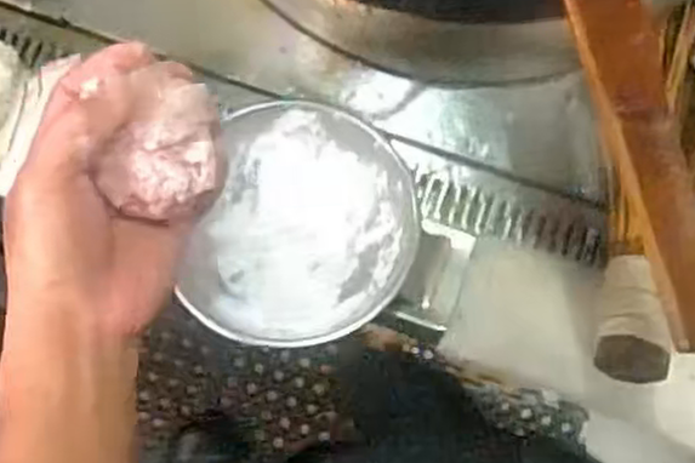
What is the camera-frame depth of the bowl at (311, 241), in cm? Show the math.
Edge pixels: (293, 100), (293, 353)
Actual span across the view ≈ 17.0 cm
Span in the image = 353 − 100 = 253 px
Focal length ≈ 890 px
Distance from the camera = focal length × actual span / span in the image = 890 × 17.0 / 253 = 59.8 cm
